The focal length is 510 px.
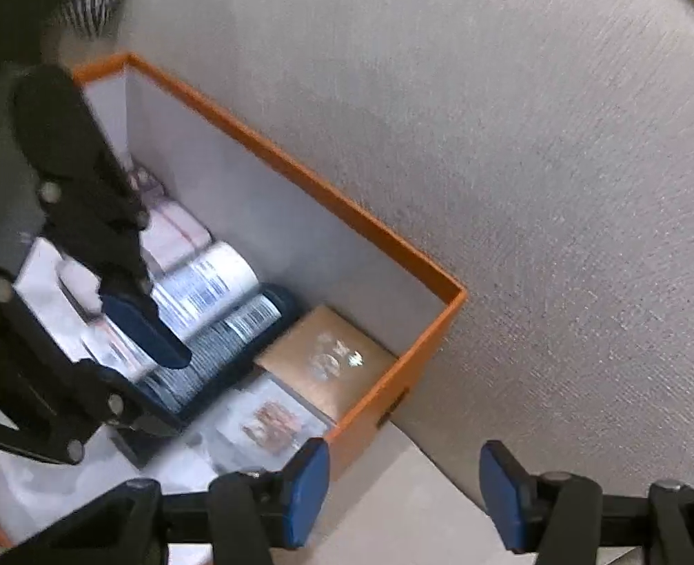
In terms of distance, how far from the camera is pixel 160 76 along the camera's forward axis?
0.309 metres

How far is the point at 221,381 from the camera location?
0.279 metres

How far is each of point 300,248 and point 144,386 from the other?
119 mm

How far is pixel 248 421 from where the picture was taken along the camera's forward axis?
251 mm

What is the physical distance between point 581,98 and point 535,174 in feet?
0.140

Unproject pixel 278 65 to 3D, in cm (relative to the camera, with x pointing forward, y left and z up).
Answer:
(28.4, 4.4, 13.0)

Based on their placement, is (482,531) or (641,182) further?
(482,531)

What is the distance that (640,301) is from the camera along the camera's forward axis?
207 mm

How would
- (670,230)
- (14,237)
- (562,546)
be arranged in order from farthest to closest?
(670,230) > (14,237) > (562,546)

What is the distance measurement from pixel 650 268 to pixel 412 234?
0.121 m

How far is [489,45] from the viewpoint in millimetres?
219

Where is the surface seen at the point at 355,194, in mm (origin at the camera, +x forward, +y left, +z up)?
(277, -4, 48)

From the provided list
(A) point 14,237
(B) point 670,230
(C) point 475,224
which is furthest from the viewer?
(C) point 475,224

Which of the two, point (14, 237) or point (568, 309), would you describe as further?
point (568, 309)

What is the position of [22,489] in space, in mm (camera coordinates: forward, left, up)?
(218, 181, -105)

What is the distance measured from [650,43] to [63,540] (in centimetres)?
26.4

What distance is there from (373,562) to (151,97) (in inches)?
13.08

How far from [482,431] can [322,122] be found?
0.200 m

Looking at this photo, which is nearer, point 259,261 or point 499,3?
point 499,3

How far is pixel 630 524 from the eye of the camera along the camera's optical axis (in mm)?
72

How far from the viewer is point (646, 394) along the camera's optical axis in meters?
0.214

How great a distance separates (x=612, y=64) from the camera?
0.631 feet

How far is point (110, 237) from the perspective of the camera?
0.205 metres
